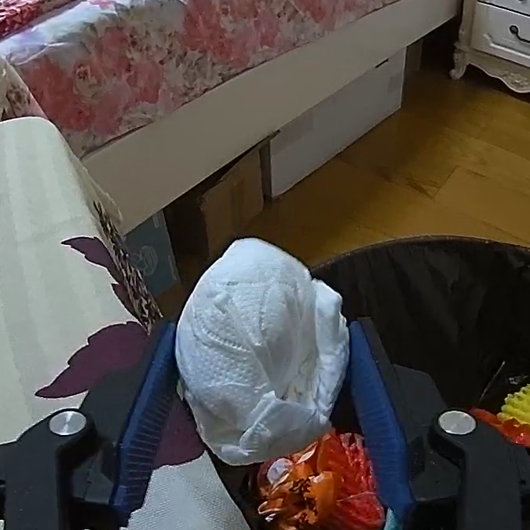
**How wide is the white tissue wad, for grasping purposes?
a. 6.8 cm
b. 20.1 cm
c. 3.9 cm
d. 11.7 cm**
c. 3.9 cm

